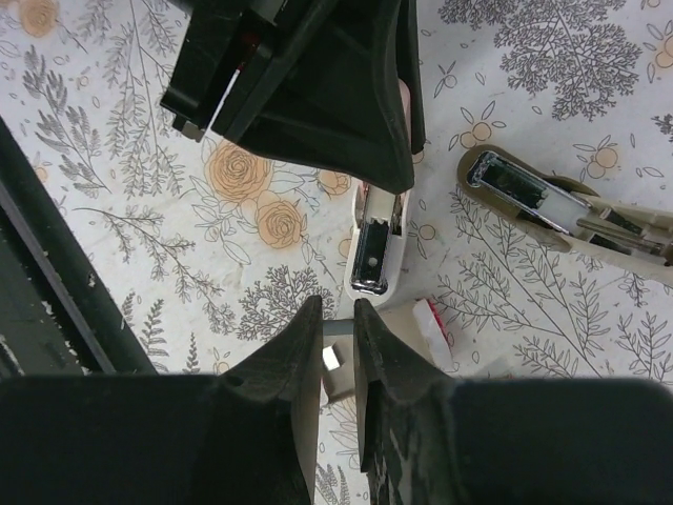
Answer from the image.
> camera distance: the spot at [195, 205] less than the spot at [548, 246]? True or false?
false
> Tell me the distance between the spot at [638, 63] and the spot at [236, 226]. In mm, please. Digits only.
222
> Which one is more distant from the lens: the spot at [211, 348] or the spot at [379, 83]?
spot at [211, 348]
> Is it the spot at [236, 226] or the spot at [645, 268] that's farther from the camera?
spot at [236, 226]
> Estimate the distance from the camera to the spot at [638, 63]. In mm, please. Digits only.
197
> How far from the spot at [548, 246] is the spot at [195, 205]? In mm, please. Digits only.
194
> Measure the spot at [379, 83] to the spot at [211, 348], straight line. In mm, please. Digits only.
183
